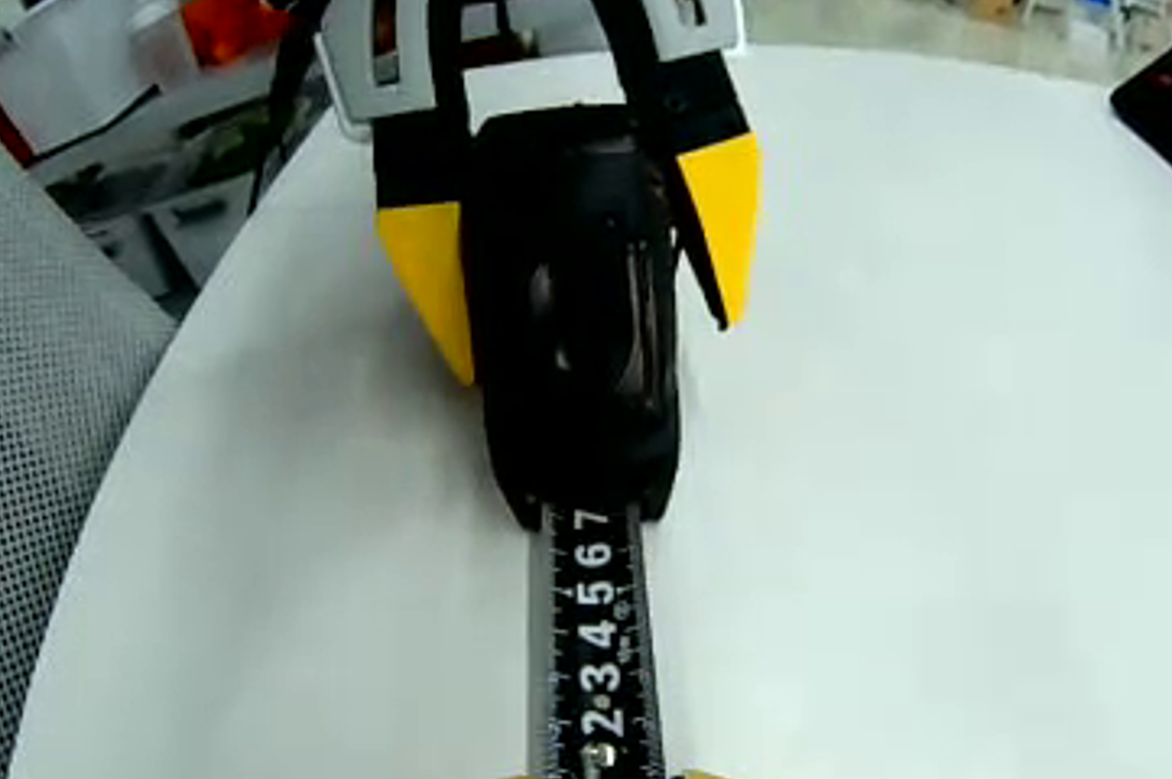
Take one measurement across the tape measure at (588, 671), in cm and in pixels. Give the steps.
Real span ≈ 2.2 cm
Endpoints: (547, 671), (654, 671)
Span in pixels = 654 − 547 = 107 px
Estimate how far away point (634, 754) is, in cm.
12.1
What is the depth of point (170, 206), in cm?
118.9
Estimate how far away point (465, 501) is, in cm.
18.3
